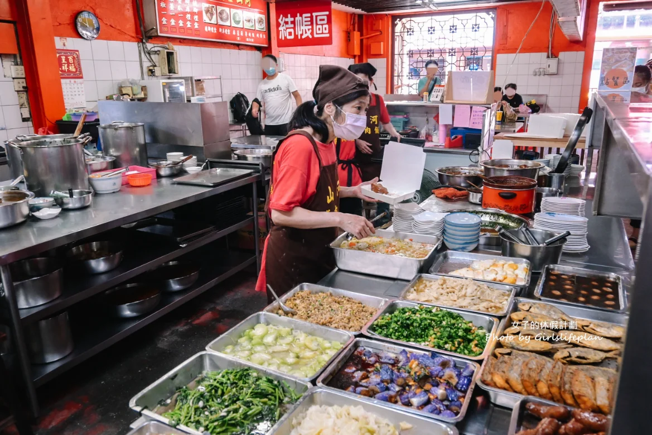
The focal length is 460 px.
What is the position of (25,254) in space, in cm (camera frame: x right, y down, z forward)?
(-159, 20, 246)

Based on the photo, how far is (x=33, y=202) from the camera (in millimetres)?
3100

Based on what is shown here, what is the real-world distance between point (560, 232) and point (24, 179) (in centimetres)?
350

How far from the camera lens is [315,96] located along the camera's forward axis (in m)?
2.33

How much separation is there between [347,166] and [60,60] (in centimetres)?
342

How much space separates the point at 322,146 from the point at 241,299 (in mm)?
2326

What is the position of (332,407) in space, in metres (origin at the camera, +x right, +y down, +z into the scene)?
(0.02, 0.54, 1.32)

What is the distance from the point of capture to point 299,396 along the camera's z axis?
1.40m

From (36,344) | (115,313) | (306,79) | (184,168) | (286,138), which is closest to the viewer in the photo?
(286,138)

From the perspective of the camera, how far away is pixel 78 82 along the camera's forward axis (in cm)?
534

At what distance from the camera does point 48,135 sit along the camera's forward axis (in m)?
3.57

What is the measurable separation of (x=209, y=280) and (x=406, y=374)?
2.86 metres

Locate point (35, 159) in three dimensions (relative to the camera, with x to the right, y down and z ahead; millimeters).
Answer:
(-2002, -400, 3193)

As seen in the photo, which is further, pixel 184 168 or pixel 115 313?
pixel 184 168

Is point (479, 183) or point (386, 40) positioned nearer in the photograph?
point (479, 183)

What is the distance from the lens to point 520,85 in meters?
10.3

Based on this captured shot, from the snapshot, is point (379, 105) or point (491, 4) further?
point (491, 4)

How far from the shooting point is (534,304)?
1779 mm

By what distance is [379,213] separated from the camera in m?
5.74

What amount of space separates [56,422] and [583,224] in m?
3.12

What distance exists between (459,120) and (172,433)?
458cm

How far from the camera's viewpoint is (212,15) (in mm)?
6863

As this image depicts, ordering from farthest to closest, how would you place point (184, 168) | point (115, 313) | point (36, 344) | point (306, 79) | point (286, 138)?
1. point (306, 79)
2. point (184, 168)
3. point (115, 313)
4. point (36, 344)
5. point (286, 138)
